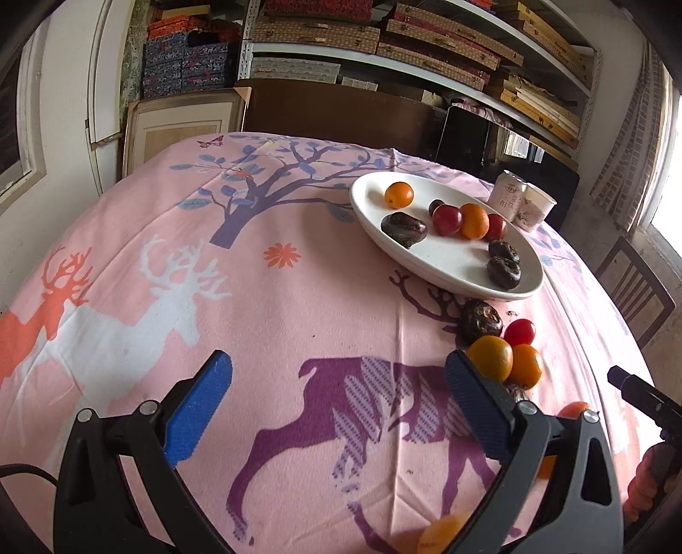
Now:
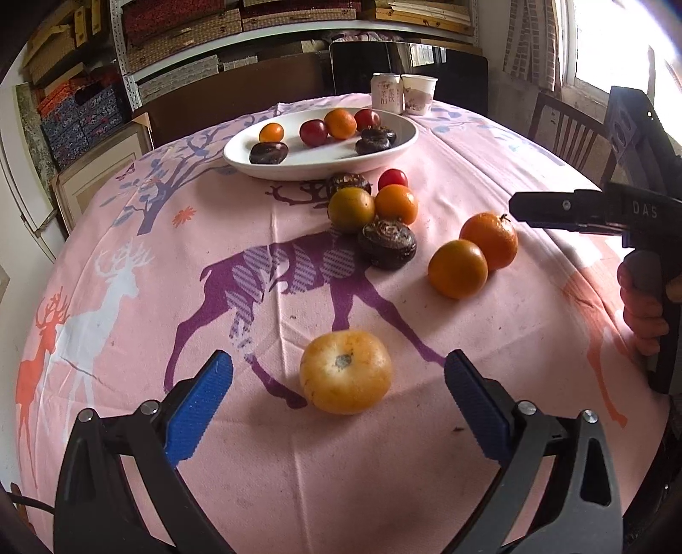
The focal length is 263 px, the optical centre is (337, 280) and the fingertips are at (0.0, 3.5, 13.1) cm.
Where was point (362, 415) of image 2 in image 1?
out of view
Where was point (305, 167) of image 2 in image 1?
[448, 277]
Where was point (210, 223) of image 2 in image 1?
[319, 288]
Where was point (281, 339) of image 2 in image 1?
[394, 494]
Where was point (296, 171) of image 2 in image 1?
[434, 275]
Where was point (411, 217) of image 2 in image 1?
[532, 385]
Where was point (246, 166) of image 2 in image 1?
[376, 231]
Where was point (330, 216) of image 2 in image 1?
[461, 352]
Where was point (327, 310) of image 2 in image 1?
[442, 470]
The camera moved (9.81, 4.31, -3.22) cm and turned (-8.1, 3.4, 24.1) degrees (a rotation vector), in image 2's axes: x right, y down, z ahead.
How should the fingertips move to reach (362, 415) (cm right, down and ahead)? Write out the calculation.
Match in image 1: out of view, so can't triangulate
Depth by eye ≈ 11.9 cm
Right of the camera ≈ 1.3 cm
Down from the camera ≈ 6.8 cm
From the fingertips = (right, down, depth) - fingertips = (1.3, 6.8, 11.9) - (0.0, 3.5, 13.1) = (1.3, 3.3, -1.2) cm
Between the fingers? no
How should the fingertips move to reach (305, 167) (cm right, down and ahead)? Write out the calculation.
Match in image 1: (448, 277)
Lens distortion: too large to triangulate
Depth by eye ≈ 22.4 cm
Right of the camera ≈ -2.9 cm
Down from the camera ≈ -10.4 cm
From the fingertips = (right, down, depth) - fingertips = (-2.9, -10.4, 22.4) - (0.0, 3.5, 13.1) = (-2.9, -13.9, 9.3) cm
Between the fingers? no
